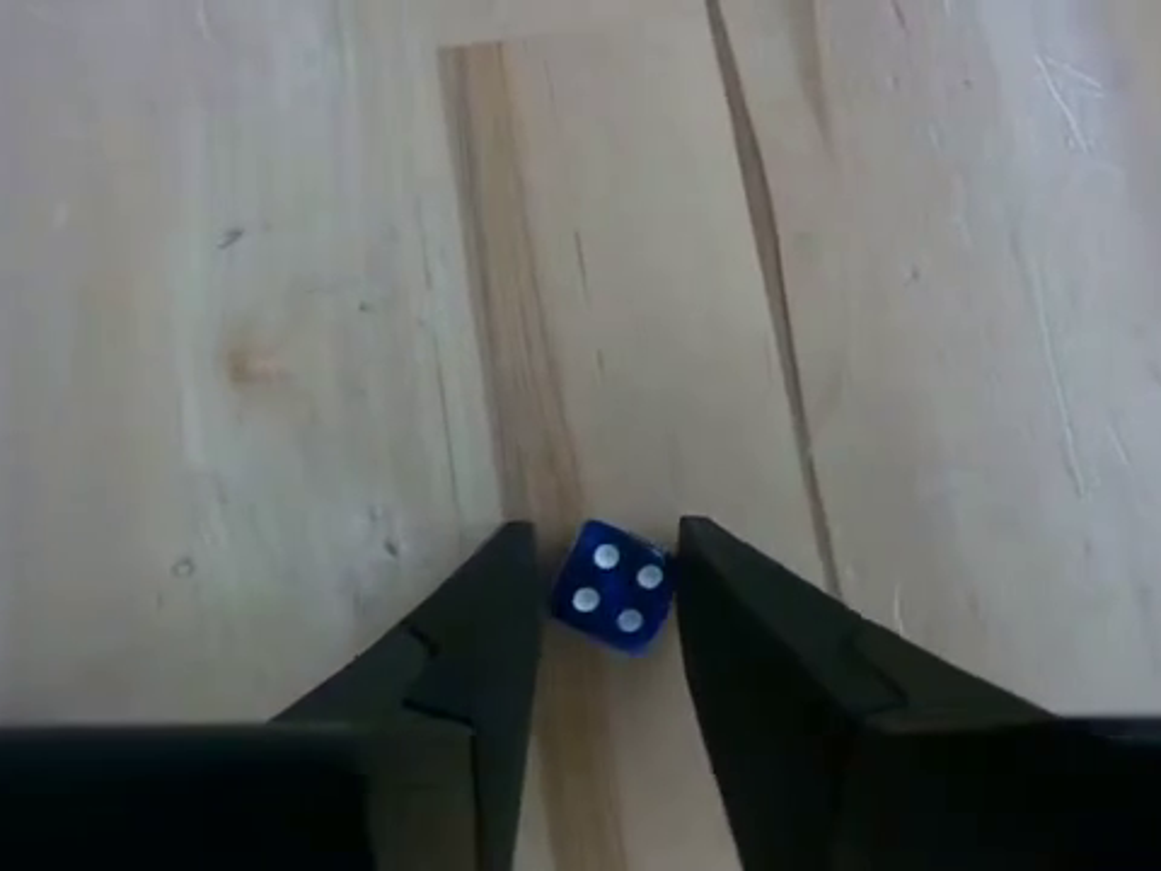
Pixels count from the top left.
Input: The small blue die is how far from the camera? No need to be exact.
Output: approximately 10 cm
